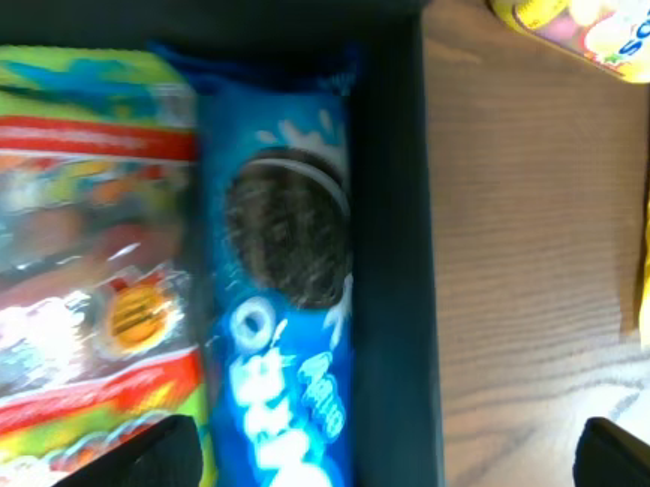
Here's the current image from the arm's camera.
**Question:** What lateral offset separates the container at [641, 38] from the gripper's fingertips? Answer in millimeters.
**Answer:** Right by 113 mm

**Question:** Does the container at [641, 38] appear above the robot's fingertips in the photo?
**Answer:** Yes

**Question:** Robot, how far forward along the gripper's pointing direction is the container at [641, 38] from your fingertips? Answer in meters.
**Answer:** 0.164 m

